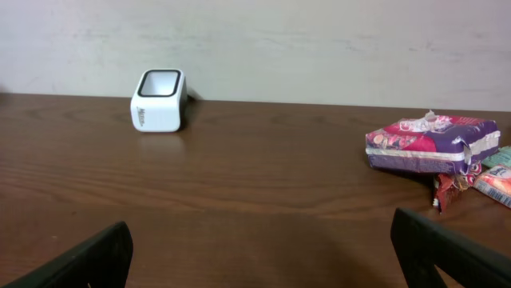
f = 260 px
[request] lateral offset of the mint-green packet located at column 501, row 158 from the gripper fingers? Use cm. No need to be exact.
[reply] 35 cm to the right
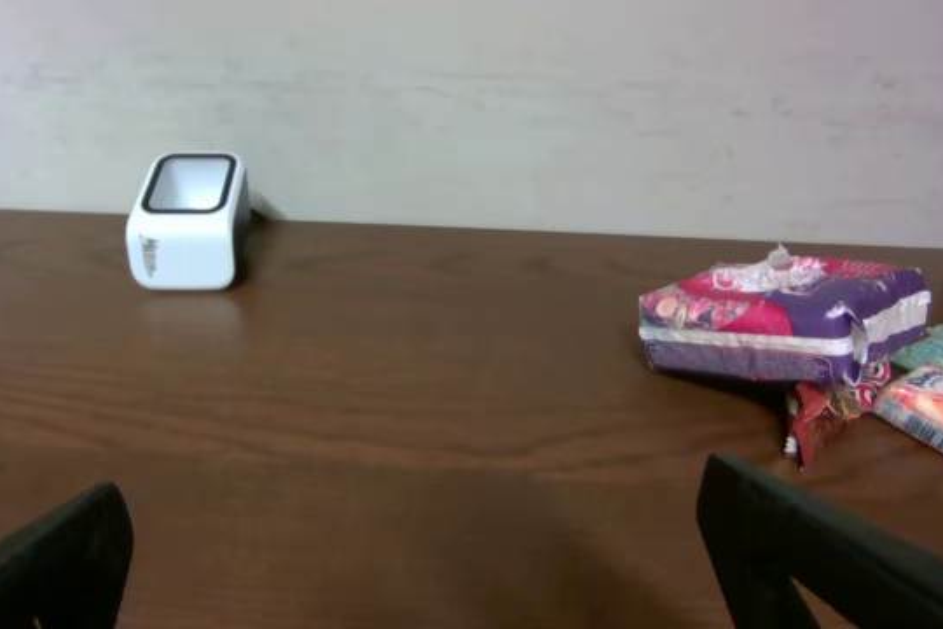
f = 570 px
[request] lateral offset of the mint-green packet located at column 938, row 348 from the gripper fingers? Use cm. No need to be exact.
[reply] 35 cm to the right
